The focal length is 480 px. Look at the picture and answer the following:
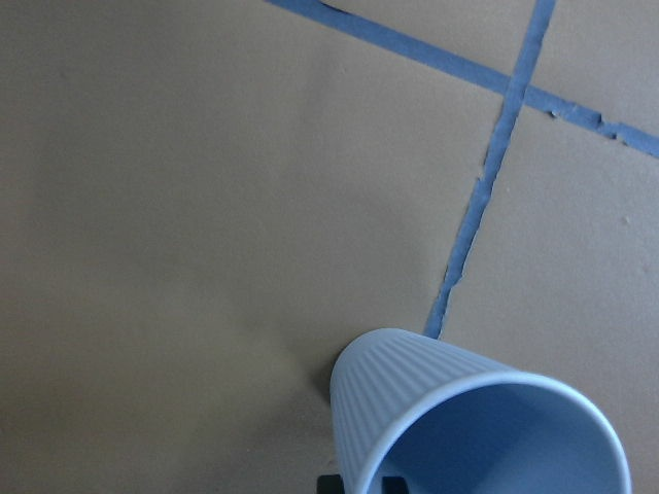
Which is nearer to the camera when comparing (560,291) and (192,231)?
(192,231)

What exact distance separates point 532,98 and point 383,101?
76mm

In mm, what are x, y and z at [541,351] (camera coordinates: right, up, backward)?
(109, -52, -246)

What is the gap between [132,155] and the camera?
0.213m

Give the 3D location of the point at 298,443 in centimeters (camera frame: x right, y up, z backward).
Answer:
(-1.5, -9.4, -23.2)

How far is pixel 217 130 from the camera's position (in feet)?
0.712

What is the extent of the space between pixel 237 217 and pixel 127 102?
69mm

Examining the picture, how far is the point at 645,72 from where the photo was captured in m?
0.243

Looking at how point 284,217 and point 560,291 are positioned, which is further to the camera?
point 560,291

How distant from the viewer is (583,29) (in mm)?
237

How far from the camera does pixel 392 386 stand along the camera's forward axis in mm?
181

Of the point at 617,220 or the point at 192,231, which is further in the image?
the point at 617,220

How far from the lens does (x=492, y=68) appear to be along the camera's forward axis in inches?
9.14

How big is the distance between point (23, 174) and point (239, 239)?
9.7cm

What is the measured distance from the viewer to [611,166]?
24.4cm

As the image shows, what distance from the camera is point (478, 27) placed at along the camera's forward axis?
23.0cm

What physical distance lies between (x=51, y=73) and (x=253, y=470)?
0.664 feet

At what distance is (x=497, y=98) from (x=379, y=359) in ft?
0.455

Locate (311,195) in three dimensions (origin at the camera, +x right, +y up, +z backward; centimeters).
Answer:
(-0.9, 2.6, -22.5)

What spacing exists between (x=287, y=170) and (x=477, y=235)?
98 mm

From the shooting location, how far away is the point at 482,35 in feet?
0.756
